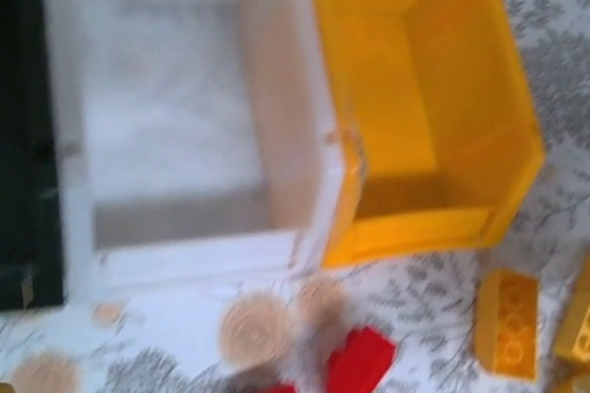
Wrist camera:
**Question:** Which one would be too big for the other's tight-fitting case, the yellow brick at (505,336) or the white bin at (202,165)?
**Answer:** The white bin.

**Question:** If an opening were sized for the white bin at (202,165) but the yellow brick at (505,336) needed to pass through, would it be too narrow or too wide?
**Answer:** Too wide.

